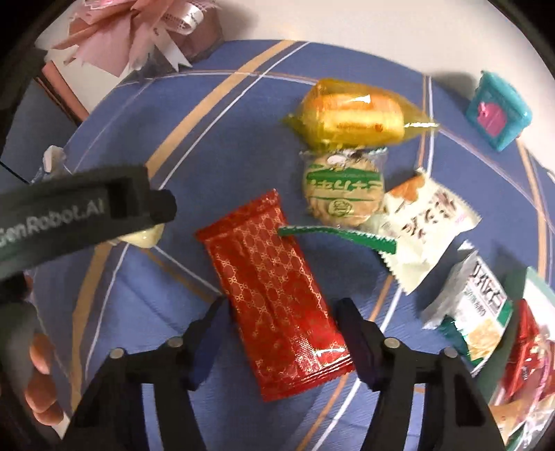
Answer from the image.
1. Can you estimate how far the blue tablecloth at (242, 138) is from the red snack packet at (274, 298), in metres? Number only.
0.135
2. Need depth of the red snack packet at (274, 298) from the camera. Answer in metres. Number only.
0.114
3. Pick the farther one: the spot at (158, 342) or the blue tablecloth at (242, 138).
blue tablecloth at (242, 138)
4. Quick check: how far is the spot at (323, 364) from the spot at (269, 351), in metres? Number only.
0.031
